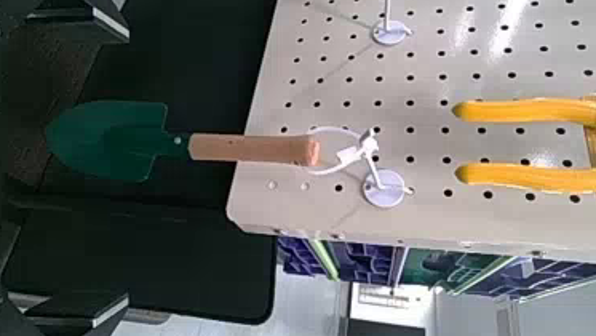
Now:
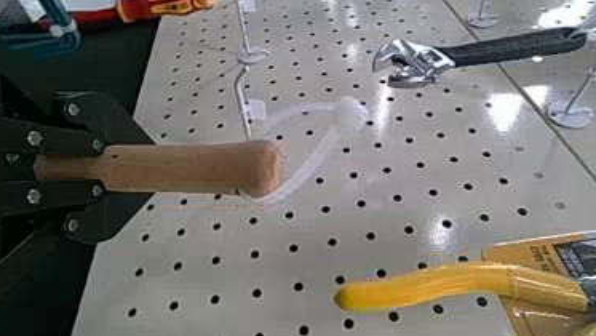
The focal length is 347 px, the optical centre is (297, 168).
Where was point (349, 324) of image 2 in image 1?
[446, 160]
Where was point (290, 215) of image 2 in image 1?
[410, 77]
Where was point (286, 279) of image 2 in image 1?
[401, 123]
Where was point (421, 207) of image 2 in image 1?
[532, 84]
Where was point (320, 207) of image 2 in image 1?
[438, 74]
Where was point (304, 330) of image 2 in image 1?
[410, 159]
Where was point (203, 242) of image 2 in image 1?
[338, 90]
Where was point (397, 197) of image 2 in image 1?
[511, 74]
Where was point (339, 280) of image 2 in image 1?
[444, 131]
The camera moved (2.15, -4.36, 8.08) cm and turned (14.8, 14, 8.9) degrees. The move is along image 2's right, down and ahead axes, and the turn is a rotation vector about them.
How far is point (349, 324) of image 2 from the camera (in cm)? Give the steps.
Same point in image 1: (446, 160)
Lens distortion: small
With the camera's turn undone = (446, 160) rotated by (-14.8, -14, -8.9) degrees = (359, 233)
Parallax in y = 233 − 324 = -91 px
Pixels from centre = 233 − 168 = 65 px
Depth = (focal length × move down − pixels from centre × move ahead) / parallax = (347 × (-4.36) − 65 × 8.08) / (-91) = (-1512.92 − 525.2) / (-91) = -2038.12 / (-91) = 22.4 cm
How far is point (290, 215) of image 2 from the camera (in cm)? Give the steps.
Same point in image 1: (410, 77)
Lens distortion: small
With the camera's turn undone = (410, 77) rotated by (-14.8, -14, -8.9) degrees = (312, 162)
Parallax in y = 162 − 215 = -53 px
Pixels from centre = 162 − 168 = -6 px
Depth = (focal length × move down − pixels from centre × move ahead) / parallax = (347 × (-4.36) − (-6) × 8.08) / (-53) = (-1512.92 − (-48.48)) / (-53) = -1464.44 / (-53) = 27.6 cm
